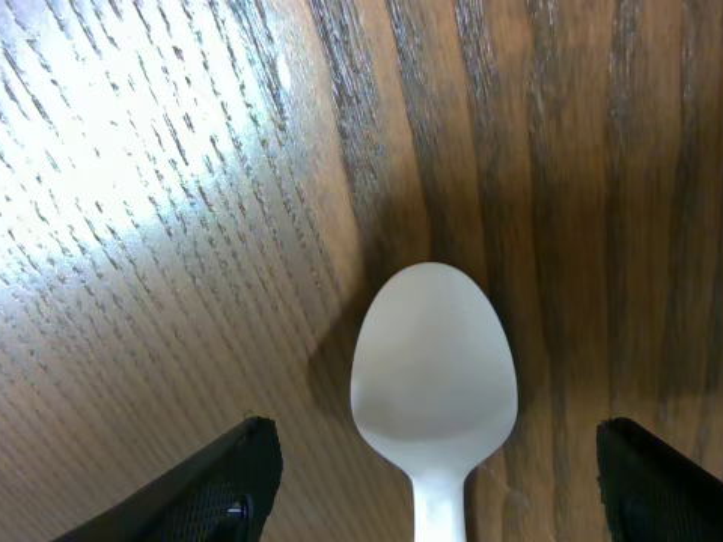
Shift needed to aim at the white spoon, excluding any forward motion?
=> The lateral and vertical move bringing the gripper in line with the white spoon is 2 mm to the right and 13 mm up.
Depth estimate for the white spoon, please.
=> The camera is separated from the white spoon by 94 mm.
